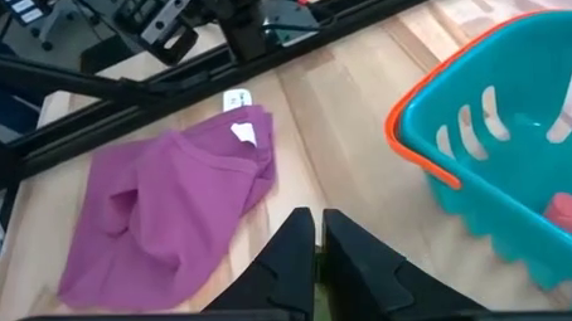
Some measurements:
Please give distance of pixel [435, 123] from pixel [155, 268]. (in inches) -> 10.7 inches
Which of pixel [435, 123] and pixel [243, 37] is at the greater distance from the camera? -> pixel [243, 37]
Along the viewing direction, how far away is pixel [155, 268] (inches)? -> 14.7 inches
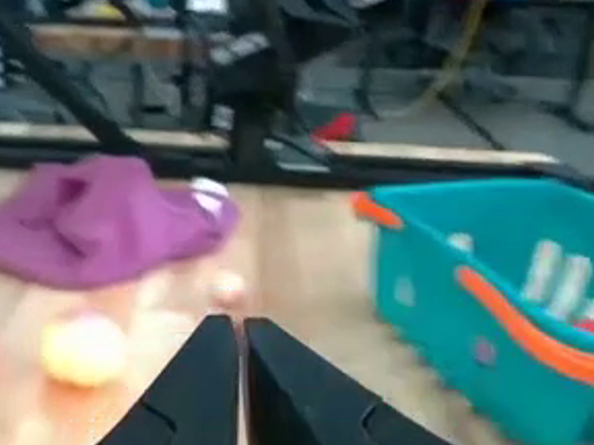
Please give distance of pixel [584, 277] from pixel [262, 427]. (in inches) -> 18.8 inches
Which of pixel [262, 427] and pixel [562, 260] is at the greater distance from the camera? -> pixel [562, 260]
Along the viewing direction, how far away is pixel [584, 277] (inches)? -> 20.3 inches
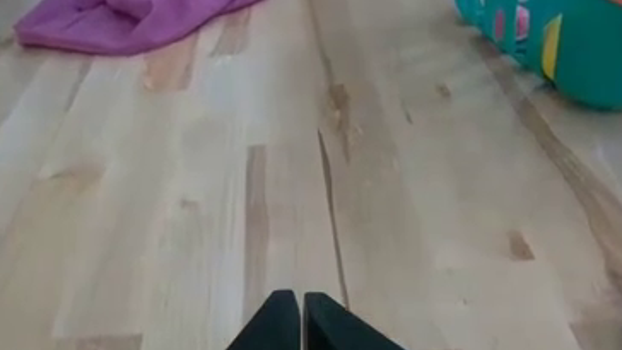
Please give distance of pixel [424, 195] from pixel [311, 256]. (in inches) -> 2.8 inches
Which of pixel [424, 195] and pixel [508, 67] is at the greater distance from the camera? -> pixel [508, 67]
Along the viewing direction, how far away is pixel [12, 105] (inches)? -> 15.9 inches
